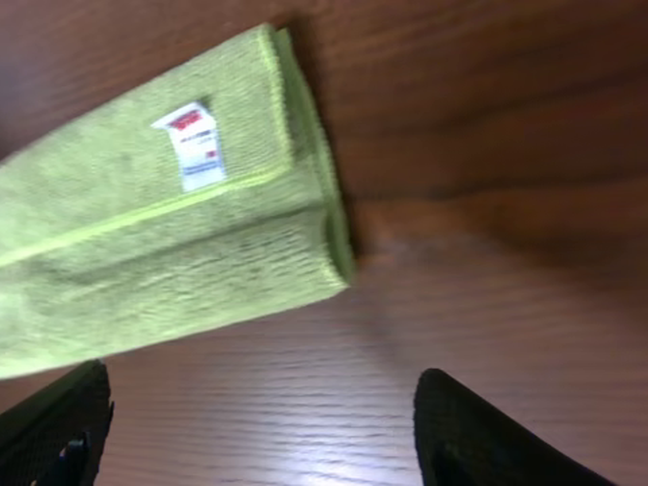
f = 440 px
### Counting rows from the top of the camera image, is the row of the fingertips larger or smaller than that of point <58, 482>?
Smaller

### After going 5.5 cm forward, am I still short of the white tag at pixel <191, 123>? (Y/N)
Y

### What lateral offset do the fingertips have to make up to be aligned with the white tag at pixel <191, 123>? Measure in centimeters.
Left: 2.9 cm

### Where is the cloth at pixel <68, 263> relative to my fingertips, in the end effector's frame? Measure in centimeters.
Left: 9.8 cm, down: 3.1 cm and forward: 12.3 cm

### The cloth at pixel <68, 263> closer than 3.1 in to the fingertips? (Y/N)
N

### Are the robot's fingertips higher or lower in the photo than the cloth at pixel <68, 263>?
Lower

